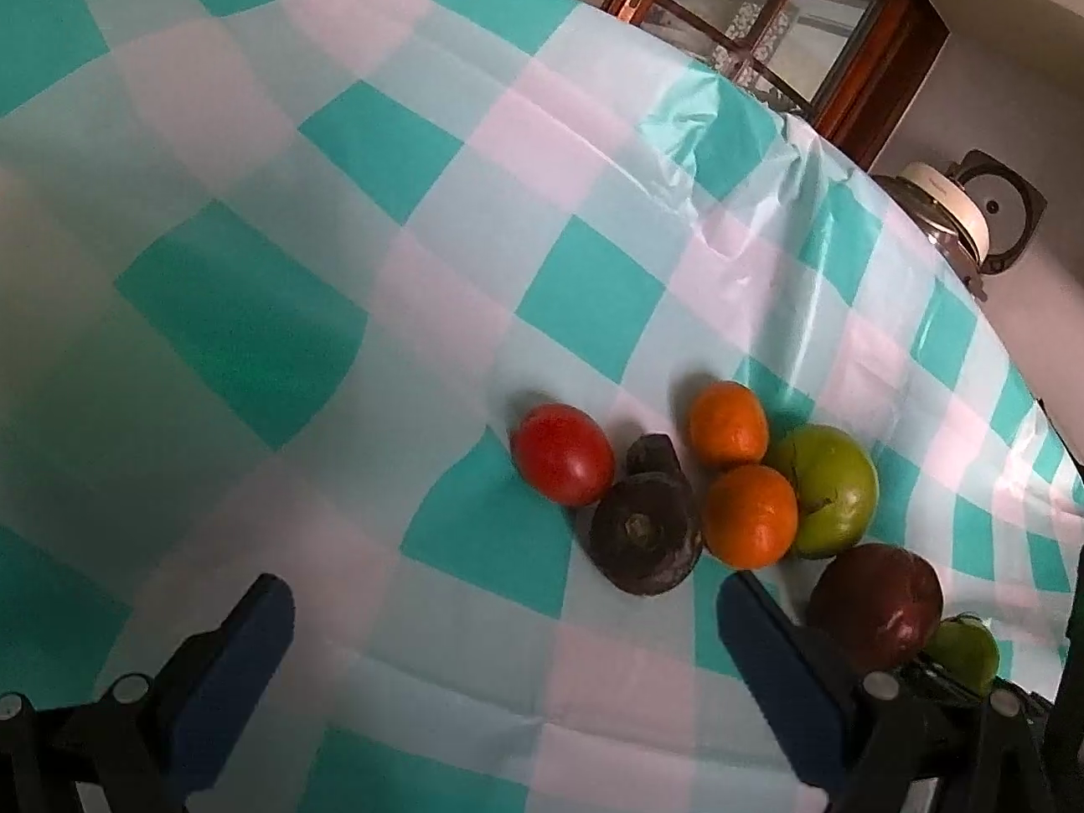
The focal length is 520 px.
Would the red fruit seen at <562, 452> turn out narrow enough for fingers spreading to 2 centimetres? Yes or no?
Answer:
no
what's the camera-frame offset from the dark fruit seen at <646, 520> to the red fruit seen at <562, 452> (left/right, up/down, forward/back)? Use cm. Count right and up and forward as positive.
Answer:
[-2.8, 2.3, 0.9]
